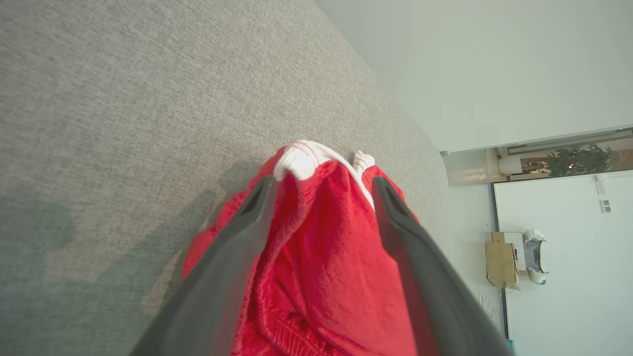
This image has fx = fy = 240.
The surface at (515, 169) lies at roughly 3.71 m from the camera.
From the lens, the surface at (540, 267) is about 2.66 m away.
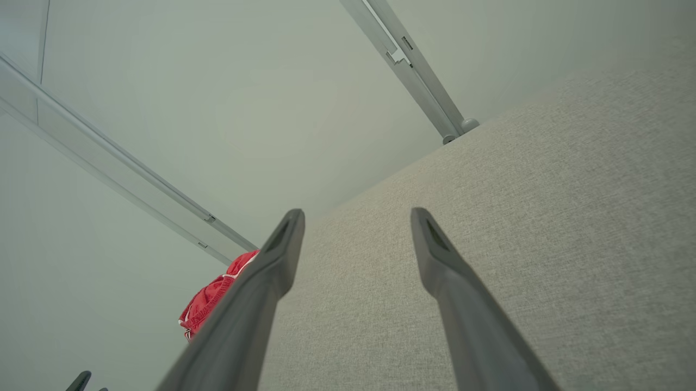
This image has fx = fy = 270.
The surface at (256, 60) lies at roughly 0.71 m from the camera.
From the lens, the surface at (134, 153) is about 1.04 m away.
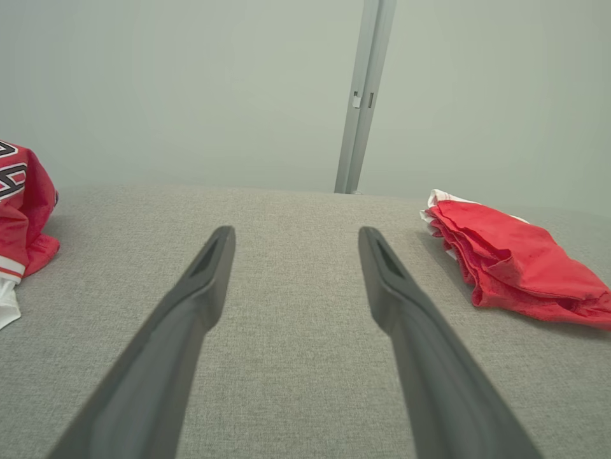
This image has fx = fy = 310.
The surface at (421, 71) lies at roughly 0.74 m from the camera.
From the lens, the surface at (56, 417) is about 0.18 m away.
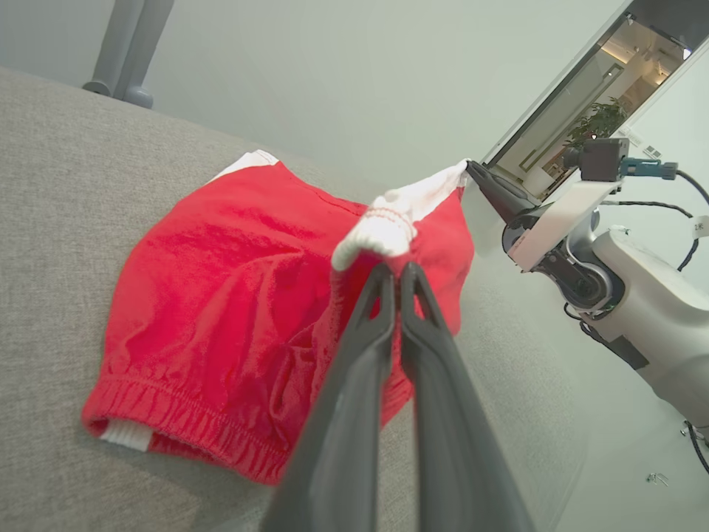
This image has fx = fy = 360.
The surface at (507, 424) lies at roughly 0.33 m from the camera.
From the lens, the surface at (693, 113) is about 2.81 m away.
